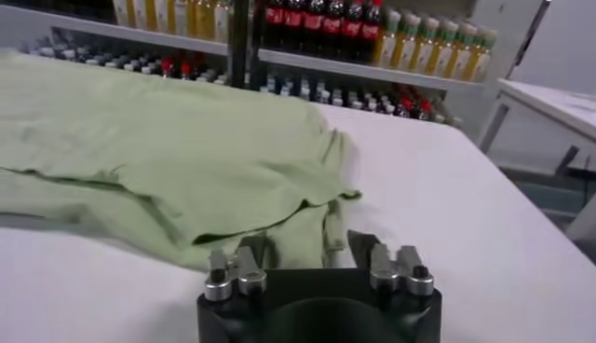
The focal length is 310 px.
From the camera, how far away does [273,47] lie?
1.148 metres

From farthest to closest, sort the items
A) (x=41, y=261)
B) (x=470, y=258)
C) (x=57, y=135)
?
(x=57, y=135) → (x=470, y=258) → (x=41, y=261)

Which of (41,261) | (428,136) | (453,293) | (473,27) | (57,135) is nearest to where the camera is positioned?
(41,261)

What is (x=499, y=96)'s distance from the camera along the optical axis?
1.026 metres

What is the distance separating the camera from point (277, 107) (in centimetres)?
45.7

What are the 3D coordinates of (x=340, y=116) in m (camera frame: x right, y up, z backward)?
(0.061, 0.087, -0.479)

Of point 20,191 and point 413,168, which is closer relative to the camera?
point 20,191

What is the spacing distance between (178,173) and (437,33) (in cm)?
115.9

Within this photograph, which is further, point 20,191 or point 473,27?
point 473,27

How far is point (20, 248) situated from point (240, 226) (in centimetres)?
14.1

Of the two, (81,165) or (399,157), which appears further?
(399,157)

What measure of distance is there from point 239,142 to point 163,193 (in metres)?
0.125

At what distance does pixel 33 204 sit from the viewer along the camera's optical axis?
0.222 m

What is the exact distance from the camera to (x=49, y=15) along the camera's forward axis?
3.489ft

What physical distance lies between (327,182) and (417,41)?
3.449 feet

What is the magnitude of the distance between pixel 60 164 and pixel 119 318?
0.573 ft

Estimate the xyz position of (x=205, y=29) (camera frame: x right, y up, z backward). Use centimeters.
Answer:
(-35.7, 53.2, -112.8)

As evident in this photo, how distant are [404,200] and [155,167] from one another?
245 mm

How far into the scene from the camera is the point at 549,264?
258 millimetres

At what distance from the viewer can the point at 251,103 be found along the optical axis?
0.454 metres

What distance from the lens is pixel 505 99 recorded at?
0.986 m

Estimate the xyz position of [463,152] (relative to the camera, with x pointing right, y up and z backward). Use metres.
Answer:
(0.231, 0.029, -0.434)

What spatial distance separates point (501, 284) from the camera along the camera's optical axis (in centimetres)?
23.1
